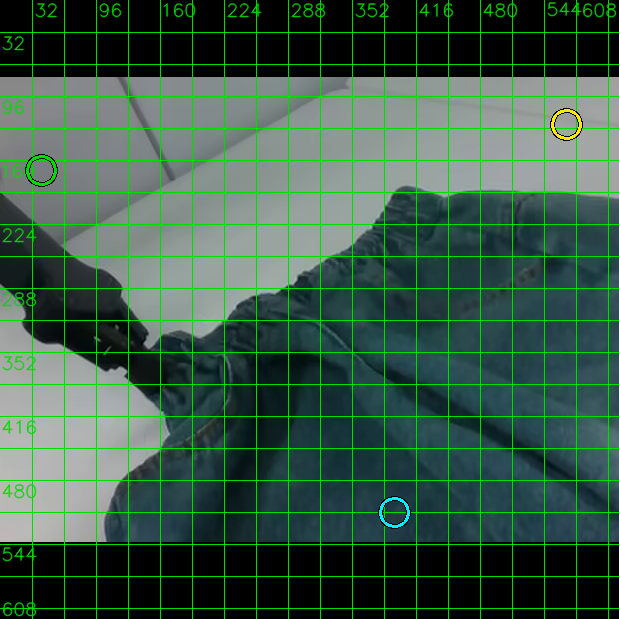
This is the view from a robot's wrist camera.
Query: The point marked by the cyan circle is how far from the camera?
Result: about 15.3 inches
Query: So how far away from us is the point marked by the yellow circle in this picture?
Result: about 26.2 inches
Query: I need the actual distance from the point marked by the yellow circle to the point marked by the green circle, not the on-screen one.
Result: about 18.9 inches
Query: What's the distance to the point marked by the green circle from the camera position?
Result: about 34.1 inches
